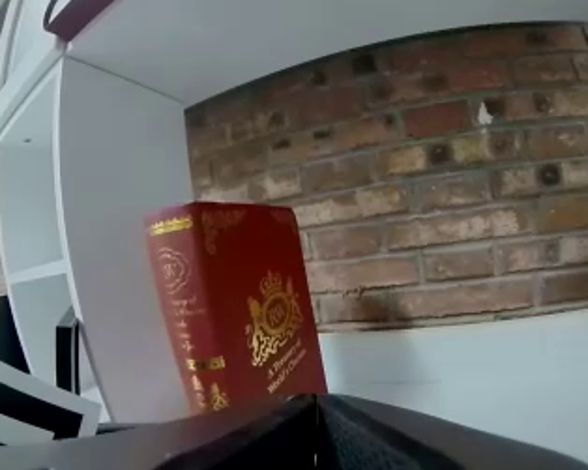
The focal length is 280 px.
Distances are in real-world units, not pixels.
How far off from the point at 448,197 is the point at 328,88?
273 millimetres

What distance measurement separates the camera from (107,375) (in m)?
0.28

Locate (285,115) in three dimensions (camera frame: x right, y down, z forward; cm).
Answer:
(-1.7, -21.7, 49.8)

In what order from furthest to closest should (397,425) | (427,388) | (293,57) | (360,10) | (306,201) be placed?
(306,201) → (293,57) → (427,388) → (360,10) → (397,425)

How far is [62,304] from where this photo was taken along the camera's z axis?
1.506 feet

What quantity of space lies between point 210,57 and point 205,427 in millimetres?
435

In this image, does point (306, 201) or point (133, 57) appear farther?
point (306, 201)

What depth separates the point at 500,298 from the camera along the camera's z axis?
38.0cm

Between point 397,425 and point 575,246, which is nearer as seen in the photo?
point 397,425

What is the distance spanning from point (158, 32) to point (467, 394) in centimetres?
62.9

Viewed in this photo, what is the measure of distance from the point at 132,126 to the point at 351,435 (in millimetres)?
447

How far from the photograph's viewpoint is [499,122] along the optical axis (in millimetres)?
368

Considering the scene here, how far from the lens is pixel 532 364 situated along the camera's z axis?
11.66 inches

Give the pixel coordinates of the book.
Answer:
(235, 302)

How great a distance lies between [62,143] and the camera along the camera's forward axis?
0.902ft

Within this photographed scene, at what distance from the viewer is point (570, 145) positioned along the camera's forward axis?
0.32 metres

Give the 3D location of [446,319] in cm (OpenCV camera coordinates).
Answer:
(25.1, 13.7, 41.4)

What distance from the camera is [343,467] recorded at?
0.08 meters
